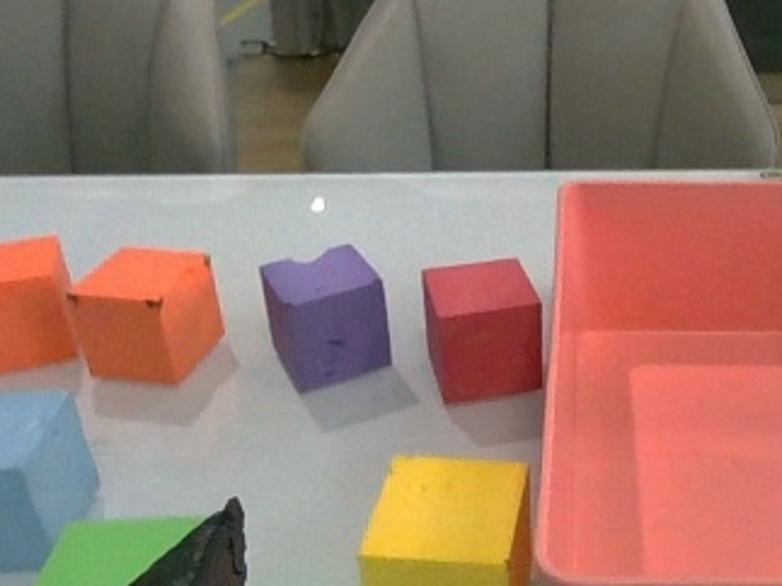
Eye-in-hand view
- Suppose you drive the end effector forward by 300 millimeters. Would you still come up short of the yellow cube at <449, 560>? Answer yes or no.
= No.
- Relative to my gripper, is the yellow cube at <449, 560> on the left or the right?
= left
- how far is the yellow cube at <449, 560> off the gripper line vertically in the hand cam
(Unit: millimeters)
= down by 200
